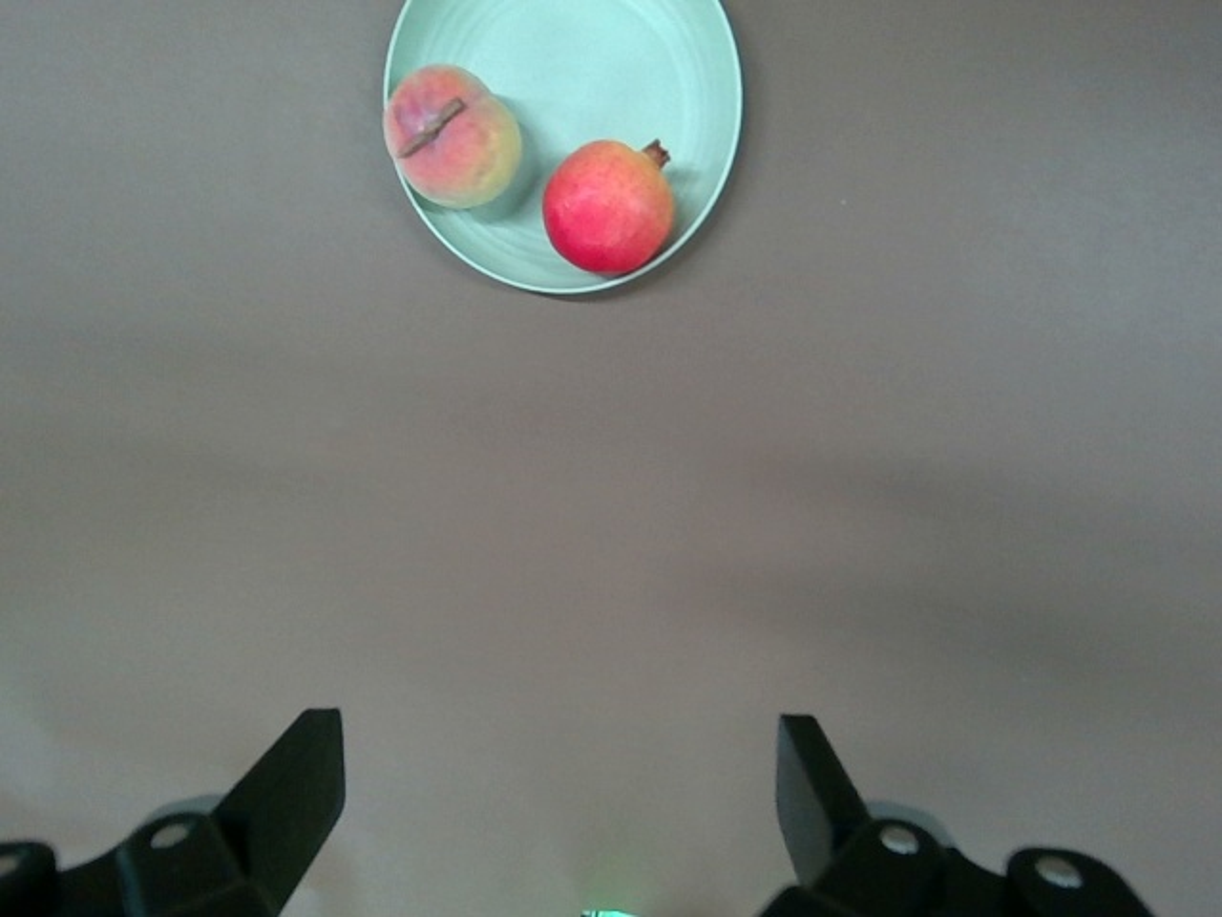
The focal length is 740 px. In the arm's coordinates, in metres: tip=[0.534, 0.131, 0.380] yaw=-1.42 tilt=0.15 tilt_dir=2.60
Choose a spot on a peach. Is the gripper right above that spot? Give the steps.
Peach: at (451, 134)
Going straight down, the gripper lands at: (646, 423)
Gap right in the picture ≈ -0.112 m
Gap up in the picture ≈ 0.185 m
Picture right, in the arm's axes = (cos(yaw), sin(yaw)) = (cos(-1.42), sin(-1.42)) = (0.150, -0.989)
Picture up, in the arm's axes = (-sin(yaw), cos(yaw)) = (0.989, 0.150)
Move = gap right * picture right + gap up * picture up = -0.112 * (0.150, -0.989) + 0.185 * (0.989, 0.150) = (0.166, 0.139) m
Goal = tip + move = (0.534, 0.131) + (0.166, 0.139) = (0.700, 0.270) m
Length of the move = sqrt(0.166^2 + 0.139^2) = 0.217 m
Lined up (within 0.02 m)? 0.217 >= 0.02, so no
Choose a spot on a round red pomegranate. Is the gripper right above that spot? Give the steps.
Round red pomegranate: at (608, 201)
Going straight down, the gripper lands at: (646, 423)
Gap right in the picture ≈ -0.020 m
Gap up in the picture ≈ 0.145 m
Picture right, in the arm's axes = (cos(yaw), sin(yaw)) = (cos(-1.42), sin(-1.42)) = (0.150, -0.989)
Picture up, in the arm's axes = (-sin(yaw), cos(yaw)) = (0.989, 0.150)
Move = gap right * picture right + gap up * picture up = -0.020 * (0.150, -0.989) + 0.145 * (0.989, 0.150) = (0.140, 0.042) m
Goal = tip + move = (0.534, 0.131) + (0.140, 0.042) = (0.674, 0.173) m
Length of the move = sqrt(0.140^2 + 0.042^2) = 0.146 m
Lined up (within 0.02 m)? 0.146 >= 0.02, so no
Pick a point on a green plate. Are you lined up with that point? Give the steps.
Green plate: at (634, 71)
Going straight down, the gripper lands at: (646, 423)
Gap right in the picture ≈ -0.007 m
Gap up in the picture ≈ 0.231 m
Picture right, in the arm's axes = (cos(yaw), sin(yaw)) = (cos(-1.42), sin(-1.42)) = (0.150, -0.989)
Picture up, in the arm's axes = (-sin(yaw), cos(yaw)) = (0.989, 0.150)
Move = gap right * picture right + gap up * picture up = -0.007 * (0.150, -0.989) + 0.231 * (0.989, 0.150) = (0.227, 0.042) m
Goal = tip + move = (0.534, 0.131) + (0.227, 0.042) = (0.761, 0.173) m
Length of the move = sqrt(0.227^2 + 0.042^2) = 0.231 m
Lined up (within 0.02 m)? 0.231 >= 0.02, so no
